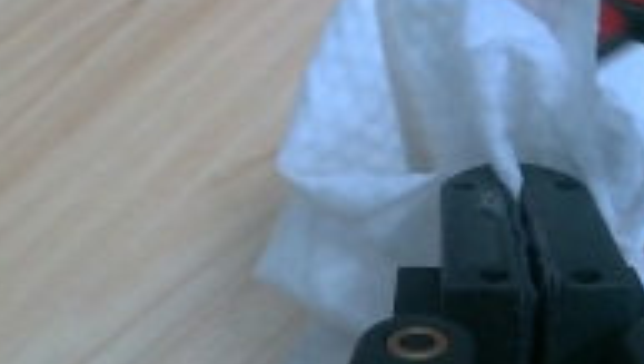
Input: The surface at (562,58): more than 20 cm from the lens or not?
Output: No
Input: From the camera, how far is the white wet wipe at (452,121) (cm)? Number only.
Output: 9.5
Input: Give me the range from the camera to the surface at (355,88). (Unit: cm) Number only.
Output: 10.0
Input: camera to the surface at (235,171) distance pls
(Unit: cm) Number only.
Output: 17.4
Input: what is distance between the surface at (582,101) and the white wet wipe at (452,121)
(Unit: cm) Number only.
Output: 1.7
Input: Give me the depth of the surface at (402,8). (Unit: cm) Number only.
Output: 9.5
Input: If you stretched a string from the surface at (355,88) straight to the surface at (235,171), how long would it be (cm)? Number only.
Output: 7.8
